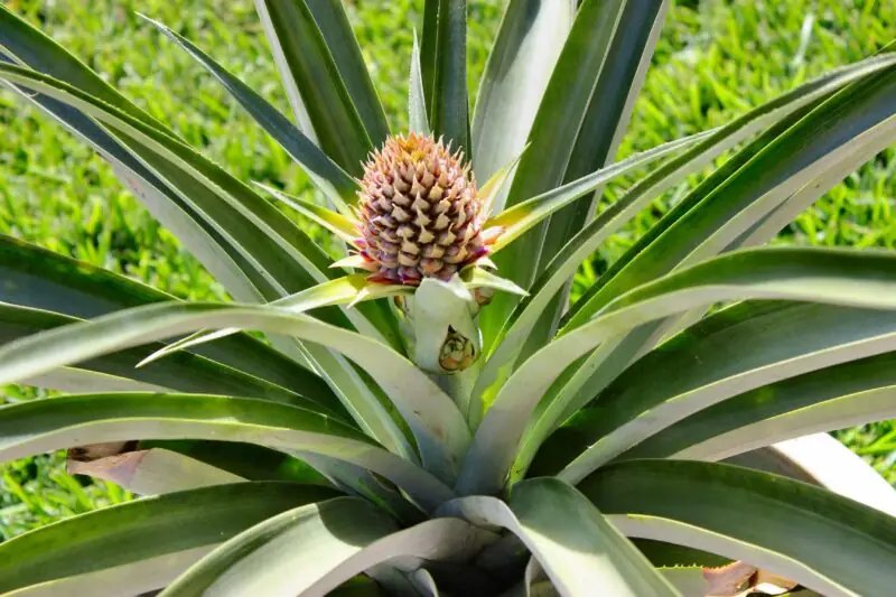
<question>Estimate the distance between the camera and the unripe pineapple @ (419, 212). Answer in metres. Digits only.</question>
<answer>0.901</answer>
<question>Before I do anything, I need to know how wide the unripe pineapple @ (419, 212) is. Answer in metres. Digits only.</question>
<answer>0.071</answer>
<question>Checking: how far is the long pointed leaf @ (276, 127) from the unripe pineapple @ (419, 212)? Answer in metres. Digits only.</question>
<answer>0.149</answer>
